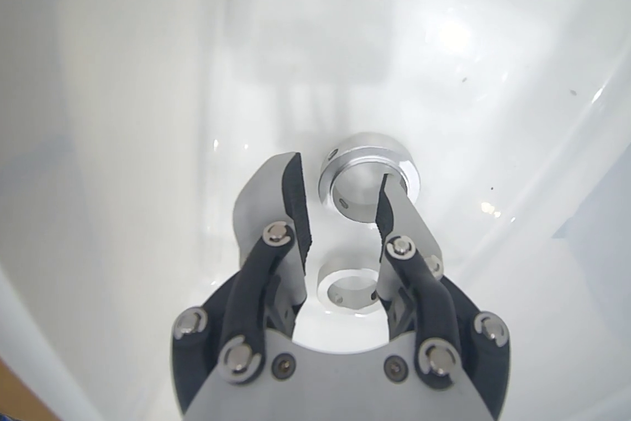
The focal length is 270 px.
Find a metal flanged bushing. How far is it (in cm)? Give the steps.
Location: (354, 169)
Opposite edges: (321, 200), (410, 155)
Apparent span = √((410 - 321)² + (200 - 155)²) = 100 px
Physical span ≈ 4.8 cm
Depth = focal length · physical span / apparent span = 270 · 4.8 / 100 = 13.0 cm
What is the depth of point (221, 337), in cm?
6.5
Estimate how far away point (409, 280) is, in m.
0.079
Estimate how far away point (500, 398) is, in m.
0.060
